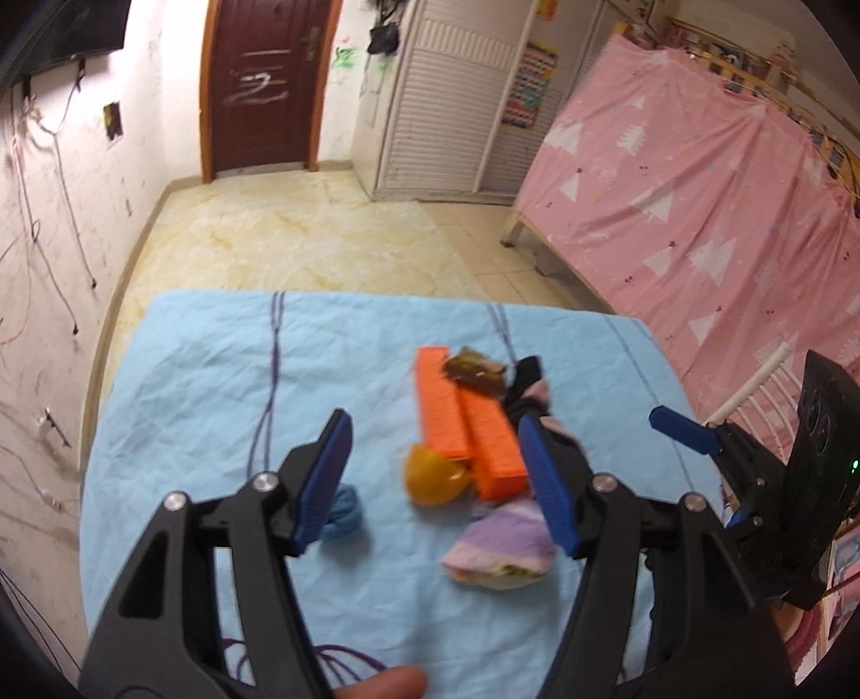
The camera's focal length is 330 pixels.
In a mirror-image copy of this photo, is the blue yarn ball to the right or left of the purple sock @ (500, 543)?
Right
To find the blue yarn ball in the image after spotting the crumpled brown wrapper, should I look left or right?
Left
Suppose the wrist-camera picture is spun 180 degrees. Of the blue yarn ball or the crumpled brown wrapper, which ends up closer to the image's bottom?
The crumpled brown wrapper
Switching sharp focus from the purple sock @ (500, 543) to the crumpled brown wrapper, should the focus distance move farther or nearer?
Farther
